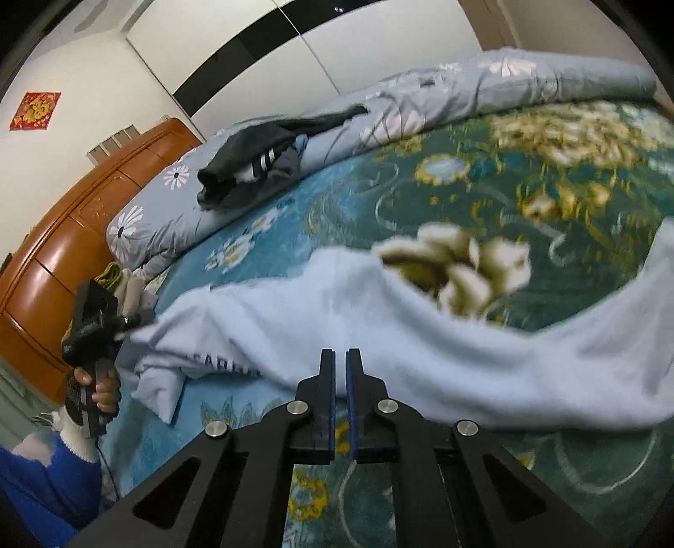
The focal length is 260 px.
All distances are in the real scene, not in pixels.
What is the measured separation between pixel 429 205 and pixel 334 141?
1.023 ft

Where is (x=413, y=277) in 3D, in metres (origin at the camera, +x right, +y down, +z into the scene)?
(0.059, -0.010, 0.193)

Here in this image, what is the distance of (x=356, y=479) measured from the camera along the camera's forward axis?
0.120 meters

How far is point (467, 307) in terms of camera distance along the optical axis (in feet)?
0.504

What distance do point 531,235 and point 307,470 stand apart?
0.232m

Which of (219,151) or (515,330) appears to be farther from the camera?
(219,151)

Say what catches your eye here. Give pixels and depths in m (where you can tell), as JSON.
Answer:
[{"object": "dark garment", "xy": [249, 168], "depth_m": 0.466}, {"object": "smooth grey flowered quilt", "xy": [421, 100], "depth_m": 0.350}, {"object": "bed", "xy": [261, 269], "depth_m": 0.343}, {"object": "pale blue shirt", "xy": [379, 329]}]

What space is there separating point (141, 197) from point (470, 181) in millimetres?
1168

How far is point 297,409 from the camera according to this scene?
0.247 feet

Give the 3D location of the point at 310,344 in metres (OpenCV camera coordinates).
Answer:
(-0.018, 0.037, 0.176)

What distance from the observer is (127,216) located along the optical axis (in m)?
0.751

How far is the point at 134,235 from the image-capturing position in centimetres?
72.4

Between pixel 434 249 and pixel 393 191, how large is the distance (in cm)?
12.8

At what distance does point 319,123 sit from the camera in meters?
0.483

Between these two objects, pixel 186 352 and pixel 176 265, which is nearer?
pixel 186 352

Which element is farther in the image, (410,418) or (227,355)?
(227,355)

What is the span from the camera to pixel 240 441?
0.063 meters

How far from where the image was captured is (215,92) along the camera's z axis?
1.325m
